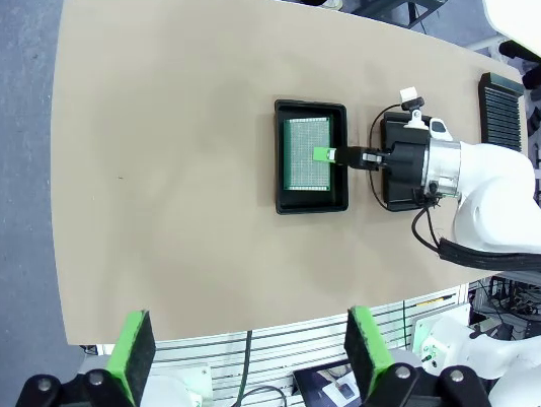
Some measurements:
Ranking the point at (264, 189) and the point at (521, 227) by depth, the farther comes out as the point at (264, 189).
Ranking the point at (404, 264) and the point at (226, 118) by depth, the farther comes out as the point at (404, 264).
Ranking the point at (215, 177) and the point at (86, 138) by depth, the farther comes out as the point at (215, 177).
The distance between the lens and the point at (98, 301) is 53.0 centimeters.
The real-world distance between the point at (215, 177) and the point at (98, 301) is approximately 28.1 centimeters.
